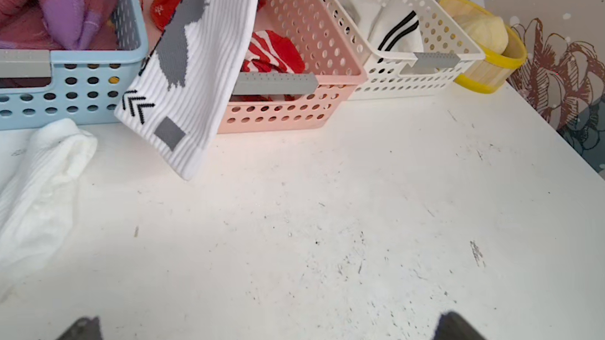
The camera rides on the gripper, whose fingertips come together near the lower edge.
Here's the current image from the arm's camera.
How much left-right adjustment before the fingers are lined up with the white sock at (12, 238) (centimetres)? 16 centimetres to the left
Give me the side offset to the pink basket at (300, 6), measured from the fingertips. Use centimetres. 5 centimetres to the right
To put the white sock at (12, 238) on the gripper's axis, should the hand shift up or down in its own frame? down
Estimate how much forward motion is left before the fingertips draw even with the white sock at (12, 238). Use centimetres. approximately 11 centimetres
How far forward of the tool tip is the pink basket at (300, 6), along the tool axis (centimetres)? approximately 41 centimetres
